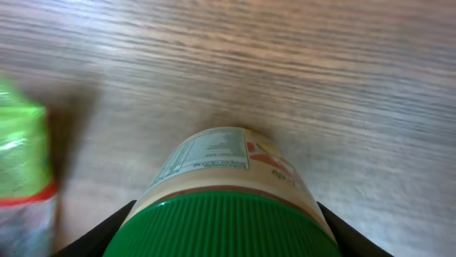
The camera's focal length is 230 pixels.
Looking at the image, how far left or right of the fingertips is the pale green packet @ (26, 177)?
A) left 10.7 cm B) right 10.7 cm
A)
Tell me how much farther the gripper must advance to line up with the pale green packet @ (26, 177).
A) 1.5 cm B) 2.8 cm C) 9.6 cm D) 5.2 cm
B)
